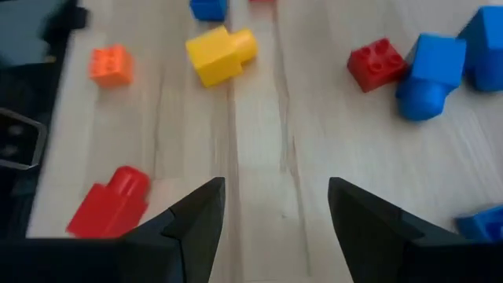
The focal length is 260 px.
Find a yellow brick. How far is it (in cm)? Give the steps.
Pixel: (220, 54)
Edge pixels: (193, 67), (255, 38)
Apparent span = √((255 - 193)² + (67 - 38)²) = 68 px
Actual span ≈ 5.9 cm
Distance from the camera = focal length × actual span / apparent span = 260 × 5.9 / 68 = 22.6 cm
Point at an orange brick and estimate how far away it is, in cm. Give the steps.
Pixel: (110, 64)
Edge pixels: (111, 46), (111, 88)
Apparent span = 88 - 46 = 42 px
Actual span ≈ 4.0 cm
Distance from the camera = focal length × actual span / apparent span = 260 × 4.0 / 42 = 24.8 cm
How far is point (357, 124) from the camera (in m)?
0.20
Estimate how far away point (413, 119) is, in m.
0.19
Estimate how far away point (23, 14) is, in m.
0.30
